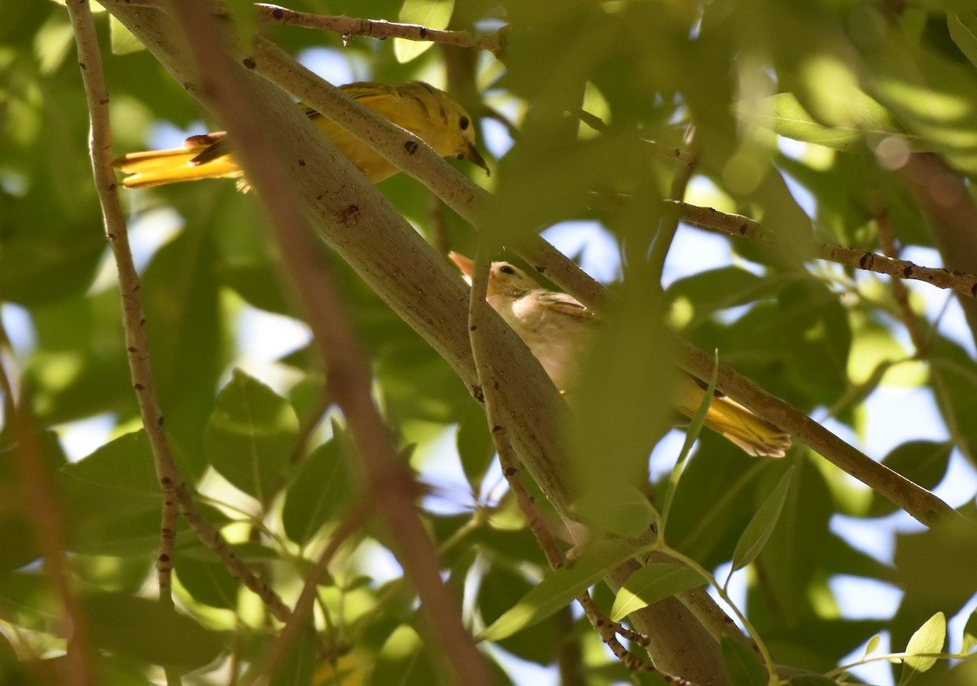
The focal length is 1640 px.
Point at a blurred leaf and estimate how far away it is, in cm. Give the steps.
Position in the image: (620, 412)
Endpoints: (606, 530), (636, 268)
Apparent size = sqrt((636 - 606)^2 + (530 - 268)^2) = 264 px
Physical size: about 6.8 cm
Depth = focal length * physical size / apparent size = 1640 * 6.8 / 264 = 42.2 cm
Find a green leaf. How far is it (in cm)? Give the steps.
Position in the image: (817, 132)
Endpoints: (738, 112), (913, 137)
Apparent size = sqrt((913 - 738)^2 + (137 - 112)^2) = 177 px
Physical size: about 5.7 cm
Depth = focal length * physical size / apparent size = 1640 * 5.7 / 177 = 52.8 cm
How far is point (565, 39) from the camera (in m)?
0.452
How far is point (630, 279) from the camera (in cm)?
43.5
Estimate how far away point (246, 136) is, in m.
0.389
